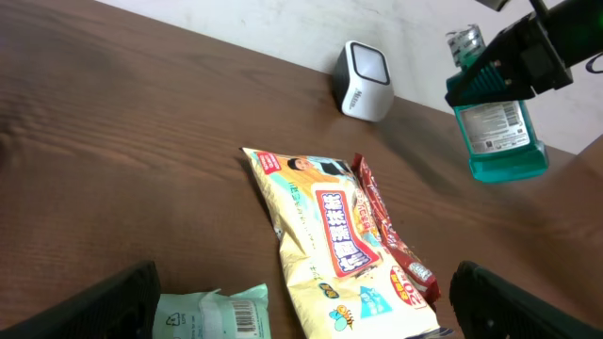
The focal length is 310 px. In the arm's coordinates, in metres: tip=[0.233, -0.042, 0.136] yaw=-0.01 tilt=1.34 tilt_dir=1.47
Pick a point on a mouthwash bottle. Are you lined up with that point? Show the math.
Mouthwash bottle: pixel (510, 159)
Spot straight below the gripper: below the image
Gap right in the image ~ 0.259 m
Gap up in the image ~ 0.214 m
Image right, in the arm's axes = (cos(yaw), sin(yaw)) = (cos(-0.01), sin(-0.01)) = (1.000, -0.010)
Image up, in the arm's axes = (-sin(yaw), cos(yaw)) = (0.010, 1.000)
Move = gap right * image right + gap up * image up = 0.259 * (1.000, -0.010) + 0.214 * (0.010, 1.000) = (0.261, 0.211) m
Target = tip + move = (0.233, -0.042) + (0.261, 0.211) = (0.494, 0.169) m
Distance to move = sqrt(0.261**2 + 0.211**2) = 0.336 m
Lined up (within 0.02 m)? 0.336 >= 0.02, so no
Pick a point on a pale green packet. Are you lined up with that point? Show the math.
Pale green packet: pixel (195, 315)
Spot straight below the gripper: below the image
Gap right in the image ~ -0.022 m
Gap up in the image ~ 0.035 m
Image right, in the arm's axes = (cos(yaw), sin(yaw)) = (cos(-0.01), sin(-0.01)) = (1.000, -0.010)
Image up, in the arm's axes = (-sin(yaw), cos(yaw)) = (0.010, 1.000)
Move = gap right * image right + gap up * image up = -0.022 * (1.000, -0.010) + 0.035 * (0.010, 1.000) = (-0.022, 0.035) m
Target = tip + move = (0.233, -0.042) + (-0.022, 0.035) = (0.211, -0.007) m
Distance to move = sqrt((-0.022)**2 + 0.035**2) = 0.041 m
Lined up (within 0.02 m)? 0.041 >= 0.02, so no
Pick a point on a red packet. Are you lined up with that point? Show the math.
Red packet: pixel (421, 277)
Spot straight below the gripper: below the image
Gap right in the image ~ 0.162 m
Gap up in the image ~ 0.097 m
Image right, in the arm's axes = (cos(yaw), sin(yaw)) = (cos(-0.01), sin(-0.01)) = (1.000, -0.010)
Image up, in the arm's axes = (-sin(yaw), cos(yaw)) = (0.010, 1.000)
Move = gap right * image right + gap up * image up = 0.162 * (1.000, -0.010) + 0.097 * (0.010, 1.000) = (0.163, 0.095) m
Target = tip + move = (0.233, -0.042) + (0.163, 0.095) = (0.396, 0.053) m
Distance to move = sqrt(0.163**2 + 0.095**2) = 0.189 m
Lined up (within 0.02 m)? 0.189 >= 0.02, so no
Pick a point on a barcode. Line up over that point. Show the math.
Barcode: pixel (510, 106)
Spot straight below the gripper: below the image
Gap right in the image ~ 0.228 m
Gap up in the image ~ 0.235 m
Image right, in the arm's axes = (cos(yaw), sin(yaw)) = (cos(-0.01), sin(-0.01)) = (1.000, -0.010)
Image up, in the arm's axes = (-sin(yaw), cos(yaw)) = (0.010, 1.000)
Move = gap right * image right + gap up * image up = 0.228 * (1.000, -0.010) + 0.235 * (0.010, 1.000) = (0.230, 0.233) m
Target = tip + move = (0.233, -0.042) + (0.230, 0.233) = (0.463, 0.191) m
Distance to move = sqrt(0.230**2 + 0.233**2) = 0.327 m
Lined up already (within 0.02 m)? 0.327 >= 0.02, so no
